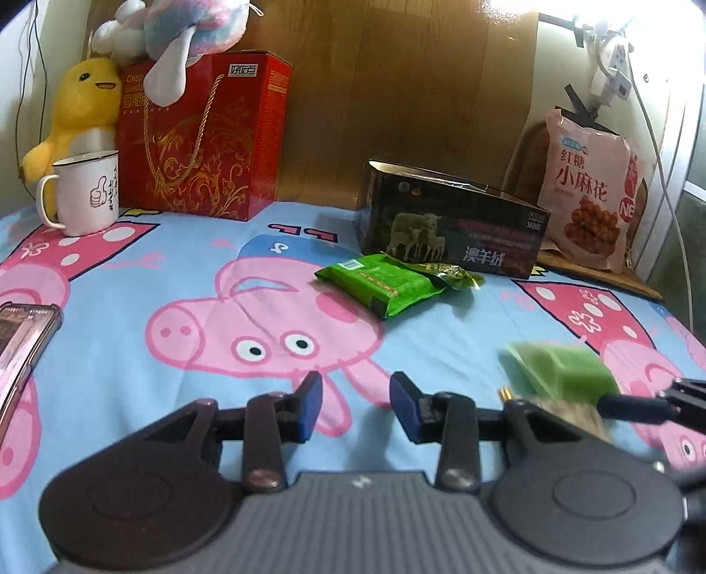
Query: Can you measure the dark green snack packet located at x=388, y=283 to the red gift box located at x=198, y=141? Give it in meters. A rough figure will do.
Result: 0.26 m
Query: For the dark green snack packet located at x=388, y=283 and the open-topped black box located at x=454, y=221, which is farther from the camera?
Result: the open-topped black box
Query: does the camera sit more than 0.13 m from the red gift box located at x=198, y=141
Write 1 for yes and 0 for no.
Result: 1
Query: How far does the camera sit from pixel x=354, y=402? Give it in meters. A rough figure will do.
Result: 0.17 m
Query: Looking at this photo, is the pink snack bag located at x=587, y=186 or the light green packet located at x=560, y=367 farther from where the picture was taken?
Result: the pink snack bag
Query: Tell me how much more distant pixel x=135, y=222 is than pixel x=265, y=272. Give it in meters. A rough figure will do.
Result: 0.05 m
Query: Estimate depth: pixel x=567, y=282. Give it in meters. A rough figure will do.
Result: 0.38 m
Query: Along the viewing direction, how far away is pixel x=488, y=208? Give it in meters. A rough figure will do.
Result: 0.30 m
